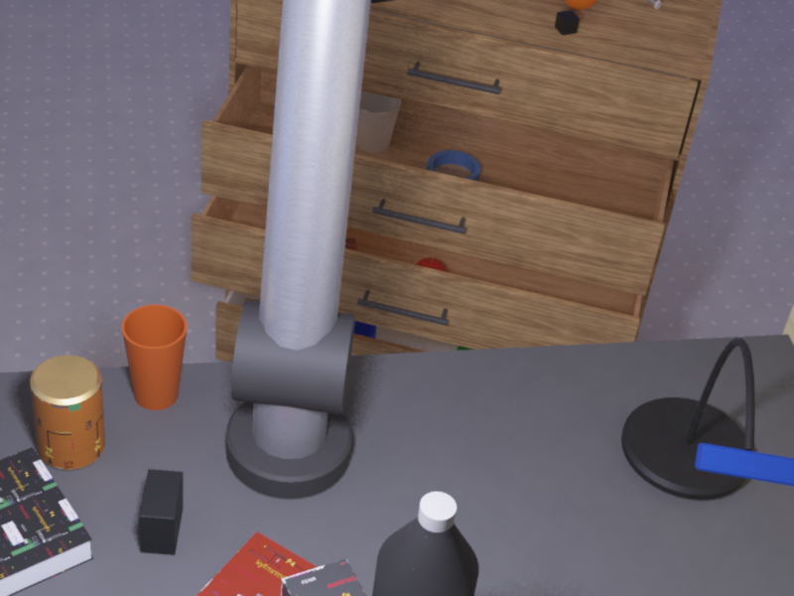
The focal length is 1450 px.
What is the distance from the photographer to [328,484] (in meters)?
1.592

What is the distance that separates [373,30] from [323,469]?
1.059m

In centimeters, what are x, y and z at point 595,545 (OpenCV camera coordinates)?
(21.6, 26.9, 157.7)

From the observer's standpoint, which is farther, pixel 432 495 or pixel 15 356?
pixel 15 356

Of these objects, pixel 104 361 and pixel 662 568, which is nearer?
pixel 662 568

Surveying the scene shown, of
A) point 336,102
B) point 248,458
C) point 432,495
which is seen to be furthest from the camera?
point 248,458

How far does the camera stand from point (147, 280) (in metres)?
3.069

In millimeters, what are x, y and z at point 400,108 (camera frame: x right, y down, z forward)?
(6, -346, 2658)

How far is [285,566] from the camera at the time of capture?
1498 millimetres

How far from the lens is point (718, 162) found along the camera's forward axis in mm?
3582

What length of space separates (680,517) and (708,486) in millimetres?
49

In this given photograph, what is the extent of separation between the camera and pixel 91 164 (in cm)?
334.5

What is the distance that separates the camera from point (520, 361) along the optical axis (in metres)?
1.781

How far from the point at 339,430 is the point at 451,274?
848 millimetres

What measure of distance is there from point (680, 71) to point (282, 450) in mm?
1103

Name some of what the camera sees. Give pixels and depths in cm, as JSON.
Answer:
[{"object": "box", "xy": [161, 512], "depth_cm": 148.0}]

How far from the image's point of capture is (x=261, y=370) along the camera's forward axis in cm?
148.5

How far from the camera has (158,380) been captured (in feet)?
5.335
